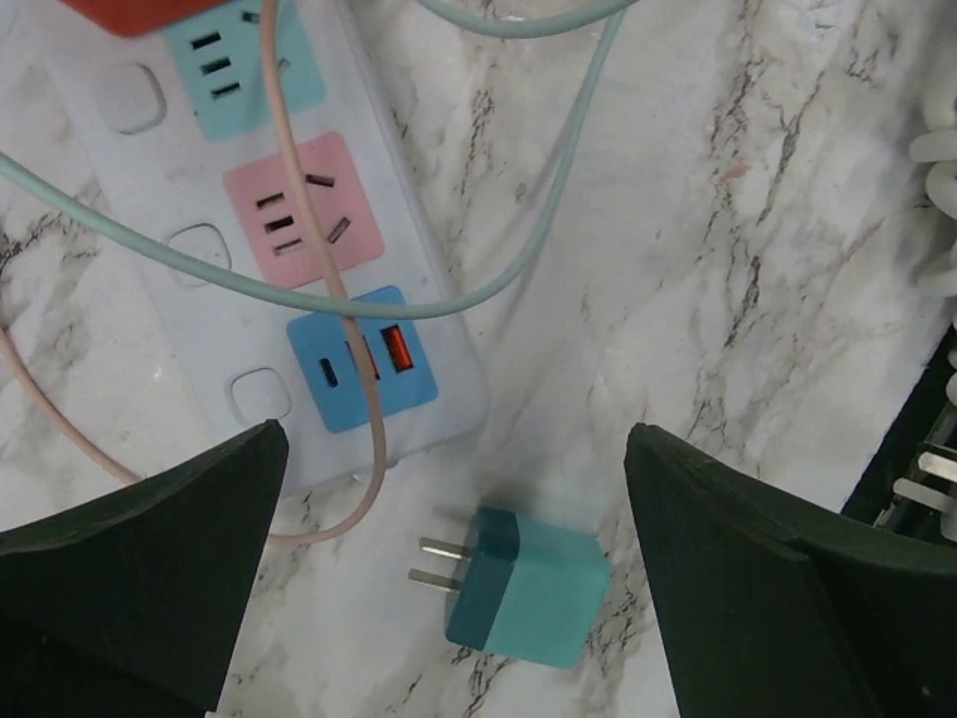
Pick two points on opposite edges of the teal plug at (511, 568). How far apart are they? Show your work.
Physical size: about 4.3 cm
Edges: (487, 651), (527, 518)
Size in pixels = sqrt((527 - 487)^2 + (651 - 518)^2) = 139 px
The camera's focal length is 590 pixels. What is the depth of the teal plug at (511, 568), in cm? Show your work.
Depth = focal length * physical size / size in pixels = 590 * 4.3 / 139 = 18.3 cm
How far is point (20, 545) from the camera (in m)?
0.076
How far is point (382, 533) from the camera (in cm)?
20.6
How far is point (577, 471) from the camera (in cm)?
20.3
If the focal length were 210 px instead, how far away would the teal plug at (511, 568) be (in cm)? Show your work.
Depth = focal length * physical size / size in pixels = 210 * 4.3 / 139 = 6.5 cm
